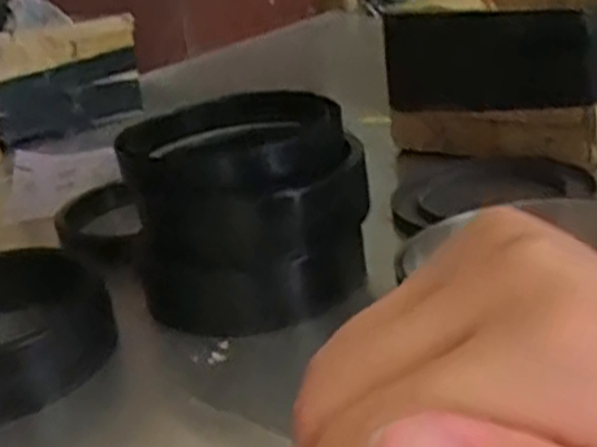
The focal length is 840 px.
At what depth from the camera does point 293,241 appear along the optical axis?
0.644 m

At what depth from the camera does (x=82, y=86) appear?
4.074ft

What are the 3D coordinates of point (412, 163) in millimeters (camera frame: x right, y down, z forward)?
(135, -71, 994)

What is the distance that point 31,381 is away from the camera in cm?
60.0

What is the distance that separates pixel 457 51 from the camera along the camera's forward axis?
972mm

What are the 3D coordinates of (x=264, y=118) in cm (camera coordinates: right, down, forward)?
(-3.0, -9.4, 75.7)

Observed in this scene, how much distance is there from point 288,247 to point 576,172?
39.2 centimetres

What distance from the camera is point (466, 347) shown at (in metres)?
0.150

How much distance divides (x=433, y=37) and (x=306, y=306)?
1.394ft

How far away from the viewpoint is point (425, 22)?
0.939 m

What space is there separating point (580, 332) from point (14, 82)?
1136 mm

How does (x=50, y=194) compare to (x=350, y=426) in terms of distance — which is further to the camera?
(x=50, y=194)

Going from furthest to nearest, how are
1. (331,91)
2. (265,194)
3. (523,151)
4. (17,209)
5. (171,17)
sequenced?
(331,91)
(171,17)
(17,209)
(523,151)
(265,194)

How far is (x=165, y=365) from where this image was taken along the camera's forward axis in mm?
614

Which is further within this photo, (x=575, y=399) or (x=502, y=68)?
(x=502, y=68)

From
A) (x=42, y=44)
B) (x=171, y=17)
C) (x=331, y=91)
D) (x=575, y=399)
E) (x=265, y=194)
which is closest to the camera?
(x=575, y=399)

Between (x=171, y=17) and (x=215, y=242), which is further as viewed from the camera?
(x=171, y=17)

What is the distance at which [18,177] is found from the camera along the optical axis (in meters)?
1.062

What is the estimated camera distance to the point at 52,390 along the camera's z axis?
61.0 centimetres

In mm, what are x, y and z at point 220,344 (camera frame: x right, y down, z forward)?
(-57, 89, 618)

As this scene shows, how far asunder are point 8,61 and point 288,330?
70.1 cm

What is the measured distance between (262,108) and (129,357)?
0.844 feet

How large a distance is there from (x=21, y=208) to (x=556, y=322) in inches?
37.13
